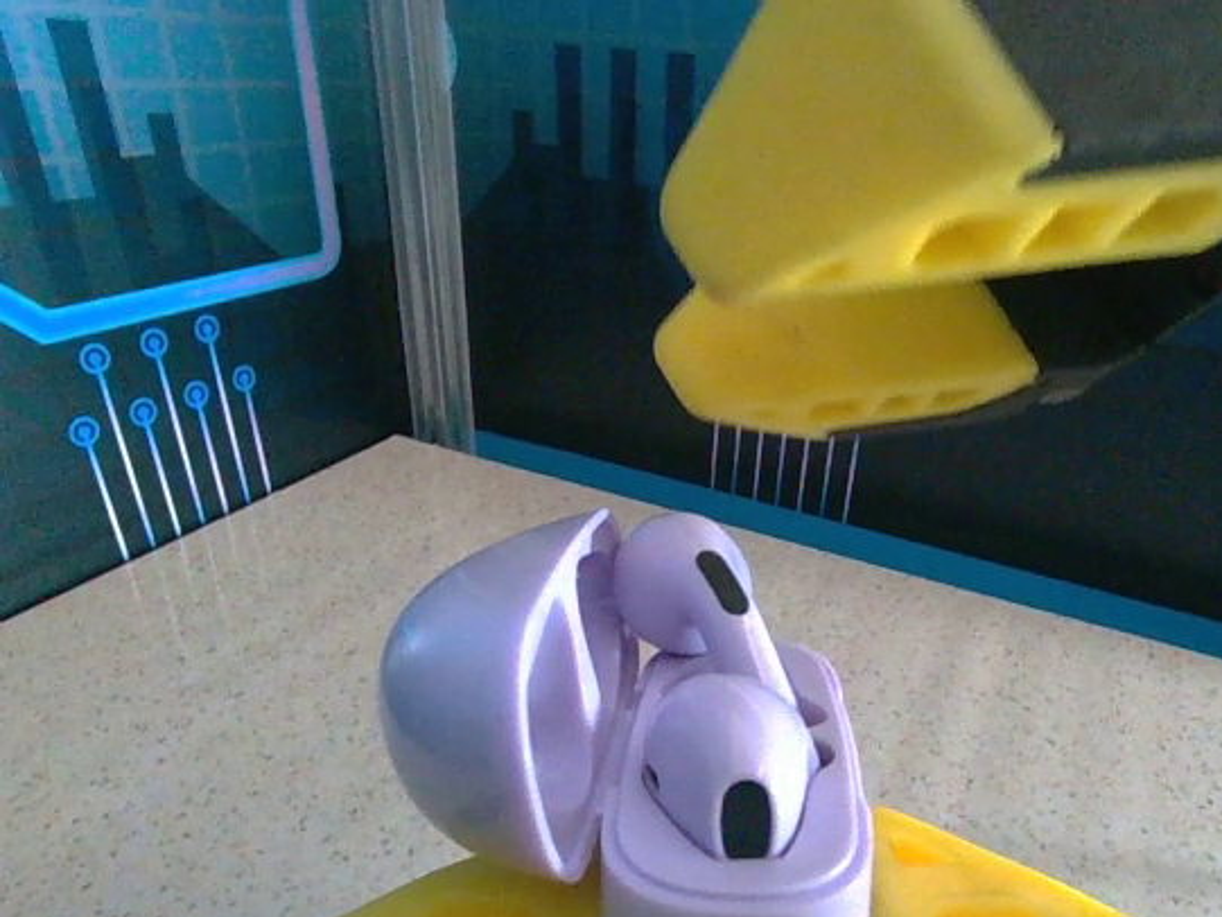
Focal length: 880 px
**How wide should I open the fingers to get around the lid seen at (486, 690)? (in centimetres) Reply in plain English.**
1.9 cm or so.

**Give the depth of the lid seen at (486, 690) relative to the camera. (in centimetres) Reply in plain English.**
Depth: 6.6 cm.

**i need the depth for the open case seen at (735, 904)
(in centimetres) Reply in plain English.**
Somewhere near 5.9 cm.

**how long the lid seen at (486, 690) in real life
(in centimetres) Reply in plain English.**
Around 2.7 cm long.

